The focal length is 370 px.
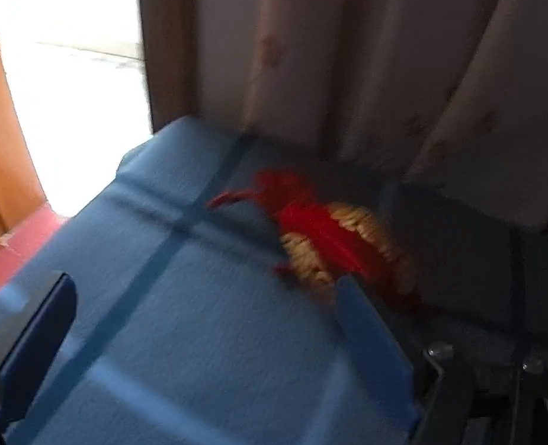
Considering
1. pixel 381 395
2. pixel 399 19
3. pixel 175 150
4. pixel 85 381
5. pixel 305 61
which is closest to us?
pixel 381 395

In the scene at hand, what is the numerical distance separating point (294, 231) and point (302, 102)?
0.10 m

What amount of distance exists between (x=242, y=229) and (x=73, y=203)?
1.06m

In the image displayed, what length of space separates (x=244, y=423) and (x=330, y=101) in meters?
0.20

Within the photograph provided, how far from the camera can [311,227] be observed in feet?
0.53

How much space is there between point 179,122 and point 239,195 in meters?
0.10

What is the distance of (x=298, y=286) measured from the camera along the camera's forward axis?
189mm

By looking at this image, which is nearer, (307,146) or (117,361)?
(117,361)

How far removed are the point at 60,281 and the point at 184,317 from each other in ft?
0.27

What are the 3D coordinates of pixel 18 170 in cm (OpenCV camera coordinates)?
(-73.0, -13.4, 84.2)

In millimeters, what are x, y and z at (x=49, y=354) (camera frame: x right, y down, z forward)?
(-60, 39, 81)

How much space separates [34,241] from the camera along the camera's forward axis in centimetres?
93.5

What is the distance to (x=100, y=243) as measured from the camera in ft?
0.62

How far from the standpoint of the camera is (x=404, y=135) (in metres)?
0.22

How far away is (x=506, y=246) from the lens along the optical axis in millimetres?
217

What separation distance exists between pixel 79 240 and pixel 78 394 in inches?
3.63

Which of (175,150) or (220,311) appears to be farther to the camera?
(175,150)

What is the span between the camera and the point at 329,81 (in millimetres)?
217

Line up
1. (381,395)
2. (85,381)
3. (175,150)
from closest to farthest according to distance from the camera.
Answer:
(381,395), (85,381), (175,150)

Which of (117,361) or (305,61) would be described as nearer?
(117,361)

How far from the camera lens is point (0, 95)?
0.69 meters

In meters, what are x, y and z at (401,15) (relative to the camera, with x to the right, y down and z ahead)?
(0.072, -0.104, 0.159)

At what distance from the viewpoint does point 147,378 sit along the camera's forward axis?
5.69 inches
